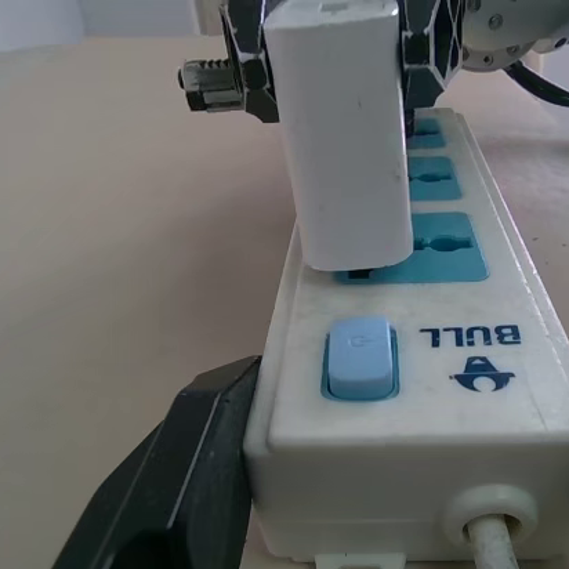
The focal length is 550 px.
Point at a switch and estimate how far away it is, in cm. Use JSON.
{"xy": [359, 357], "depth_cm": 9.1}
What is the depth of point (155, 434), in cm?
7.4
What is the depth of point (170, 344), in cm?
15.9
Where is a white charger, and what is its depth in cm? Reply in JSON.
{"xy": [343, 131], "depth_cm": 8.9}
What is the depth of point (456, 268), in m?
0.119
